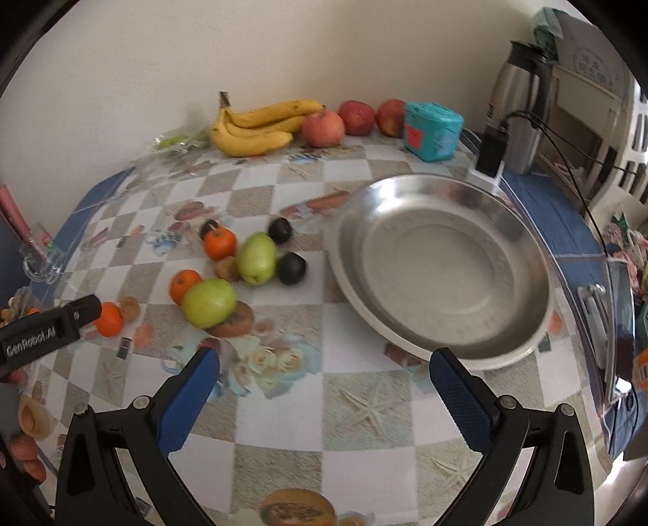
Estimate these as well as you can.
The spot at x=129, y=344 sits 20.1 cm from the camera.
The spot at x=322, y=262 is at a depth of 24.3 cm.
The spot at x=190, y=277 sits 21.1 cm from the camera.
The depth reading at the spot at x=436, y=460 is 13.0 cm.
